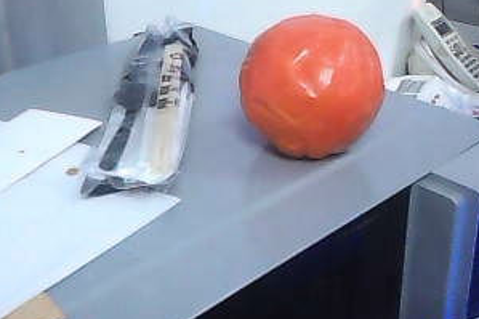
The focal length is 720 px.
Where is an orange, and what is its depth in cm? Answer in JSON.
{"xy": [313, 85], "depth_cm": 35.1}
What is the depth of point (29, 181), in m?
0.362
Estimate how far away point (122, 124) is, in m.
0.411
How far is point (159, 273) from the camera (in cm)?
30.2
